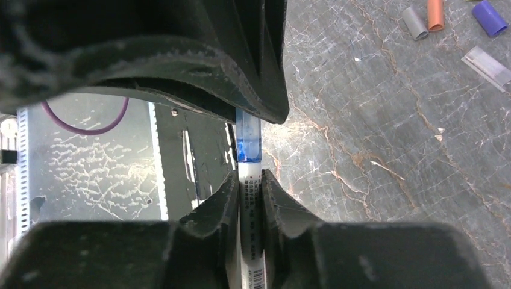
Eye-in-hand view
<question>Along the approach direction, how far must the gripper still advance to reach the orange cap at (x=433, y=24), in inches? Roughly is fine.</question>
<answer>6 in</answer>
<question>Does the TCP fall short of the blue cap at (x=490, y=20) after 3 in along its heading? True or false?</question>
<answer>true</answer>
<question>Side of the orange cap at (x=433, y=24) with respect to the end effector: left or right?</question>
<answer>right</answer>
